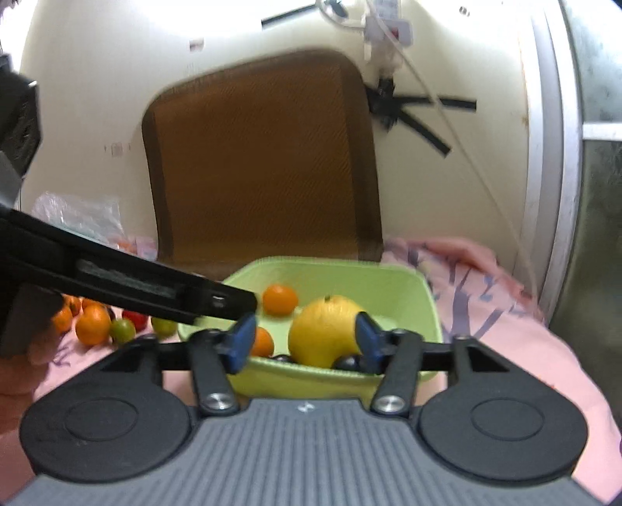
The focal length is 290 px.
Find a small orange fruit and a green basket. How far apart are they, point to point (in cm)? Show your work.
Small orange fruit: pixel (279, 301), depth ≈ 28.4 cm
Green basket: pixel (393, 294), depth ≈ 27.8 cm
Gap in the image plane ≈ 11.4 cm
Depth gap = 28.4 − 27.8 = 0.6 cm
Distance = √(gap in the image plane² + depth gap²) = √(11.4² + 0.6²) = 11.4 cm
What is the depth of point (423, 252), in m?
0.399
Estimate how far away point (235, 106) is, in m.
0.401
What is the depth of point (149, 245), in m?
0.509
